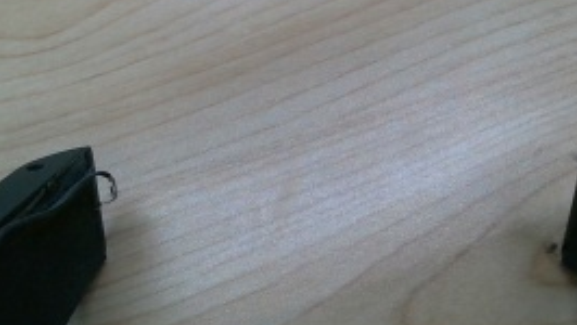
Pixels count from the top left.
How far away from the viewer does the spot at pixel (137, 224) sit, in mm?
About 104 mm from the camera.
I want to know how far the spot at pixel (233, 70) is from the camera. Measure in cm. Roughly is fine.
About 12 cm from the camera.
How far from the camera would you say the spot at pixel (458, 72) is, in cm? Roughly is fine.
Its depth is about 12 cm.
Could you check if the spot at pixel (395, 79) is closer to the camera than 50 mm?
No.
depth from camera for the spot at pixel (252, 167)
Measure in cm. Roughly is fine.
That's 11 cm.
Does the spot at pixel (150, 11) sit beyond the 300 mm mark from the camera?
No.
